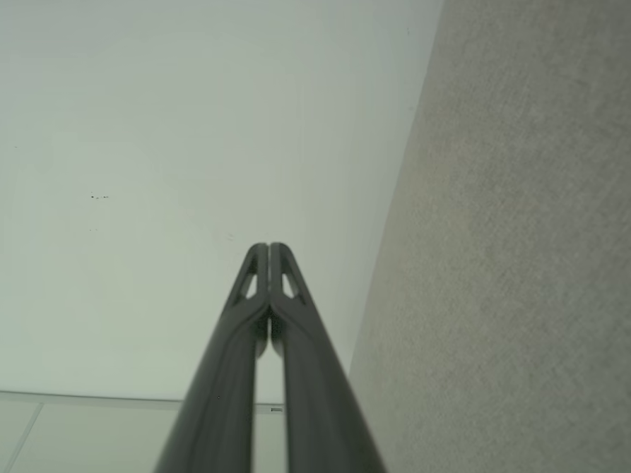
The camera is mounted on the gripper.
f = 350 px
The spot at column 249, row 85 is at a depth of 517 millimetres.
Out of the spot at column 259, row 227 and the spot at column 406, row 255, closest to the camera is the spot at column 406, row 255.
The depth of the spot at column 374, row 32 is 495 millimetres.
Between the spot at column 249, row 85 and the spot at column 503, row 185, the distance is 421 millimetres.
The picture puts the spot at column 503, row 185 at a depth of 212 millimetres.
